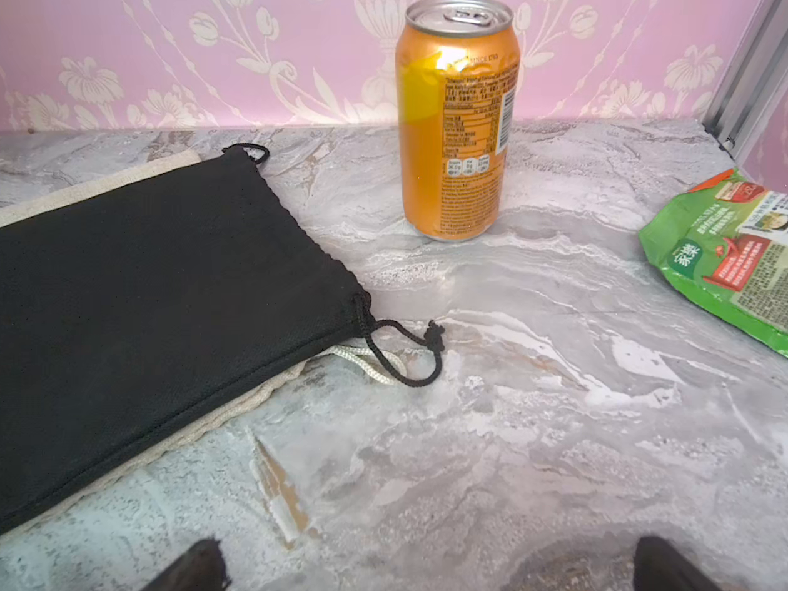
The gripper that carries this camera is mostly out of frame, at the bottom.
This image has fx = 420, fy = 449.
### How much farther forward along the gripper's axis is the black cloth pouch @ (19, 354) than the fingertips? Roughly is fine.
11 cm.

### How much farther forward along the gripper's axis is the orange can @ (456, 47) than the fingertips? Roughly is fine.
17 cm.

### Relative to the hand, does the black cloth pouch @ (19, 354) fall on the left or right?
Left.

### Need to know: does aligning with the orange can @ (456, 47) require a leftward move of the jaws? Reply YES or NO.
NO.

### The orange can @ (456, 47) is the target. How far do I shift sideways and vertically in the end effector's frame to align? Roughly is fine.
Right by 1 cm; up by 11 cm.

